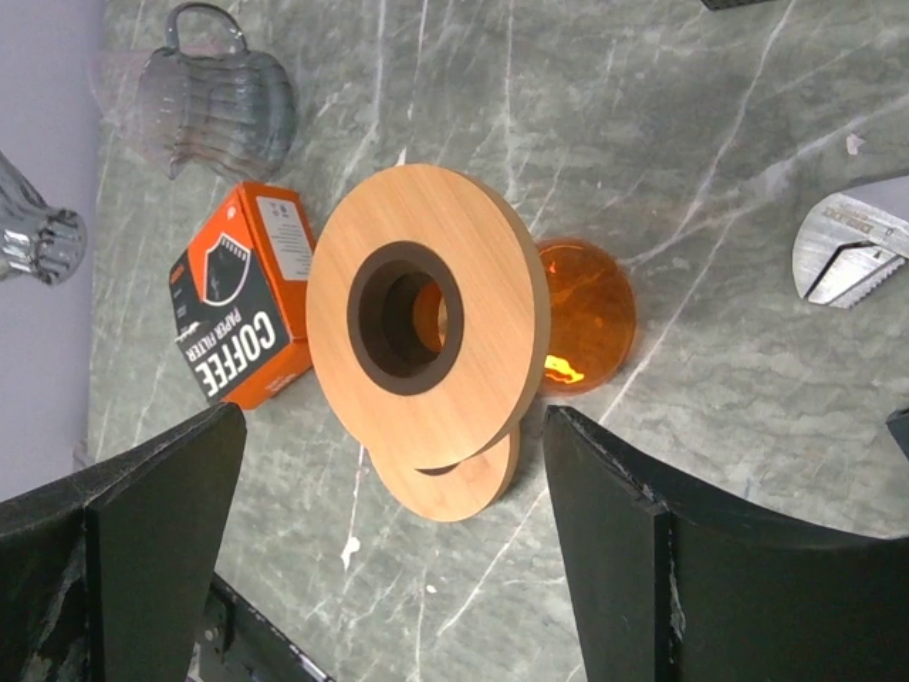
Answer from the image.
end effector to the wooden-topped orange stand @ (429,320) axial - 99 millimeters
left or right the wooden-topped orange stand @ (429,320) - Right
